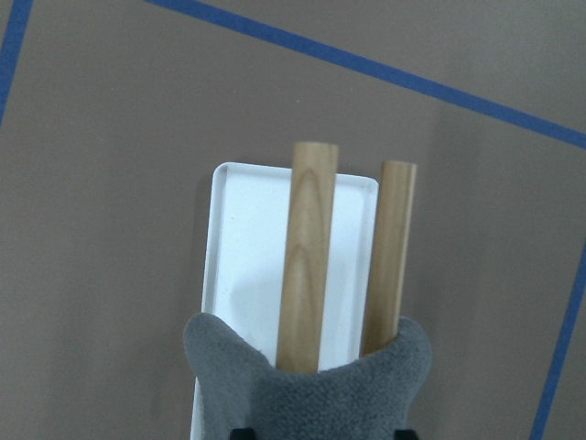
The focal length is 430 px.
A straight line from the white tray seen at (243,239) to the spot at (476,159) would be 166 mm long.
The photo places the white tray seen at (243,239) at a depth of 267 mm.
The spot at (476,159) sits 290 mm from the camera.
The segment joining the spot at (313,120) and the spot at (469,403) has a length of 224 mm.
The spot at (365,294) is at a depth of 279 mm.
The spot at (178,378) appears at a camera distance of 266 mm.
